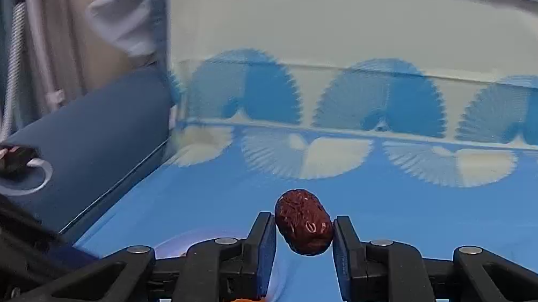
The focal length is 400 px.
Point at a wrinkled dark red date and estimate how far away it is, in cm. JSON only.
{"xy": [303, 221], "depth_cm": 13.8}
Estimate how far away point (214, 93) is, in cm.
87.4
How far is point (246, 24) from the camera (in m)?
0.841
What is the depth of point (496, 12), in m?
0.730
